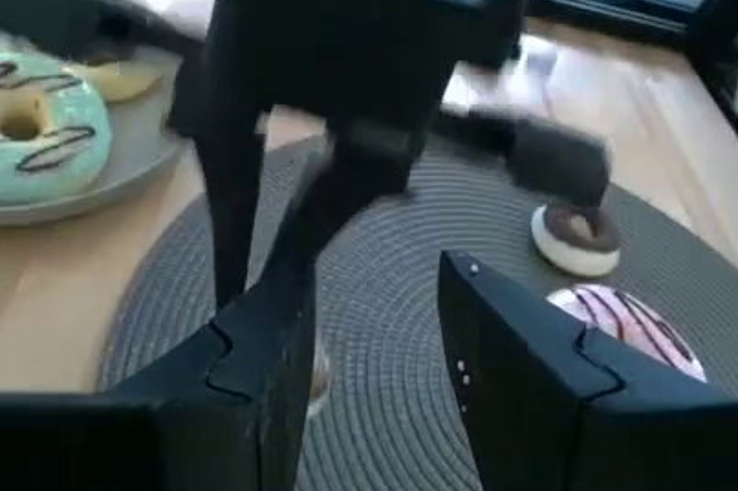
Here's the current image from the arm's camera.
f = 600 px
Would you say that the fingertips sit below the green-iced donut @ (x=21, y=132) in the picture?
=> yes
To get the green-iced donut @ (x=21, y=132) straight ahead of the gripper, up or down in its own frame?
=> down
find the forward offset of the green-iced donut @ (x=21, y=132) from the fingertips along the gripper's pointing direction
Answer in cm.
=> 17.9 centimetres
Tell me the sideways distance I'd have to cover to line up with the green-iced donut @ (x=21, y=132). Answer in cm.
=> 15.9 centimetres to the left
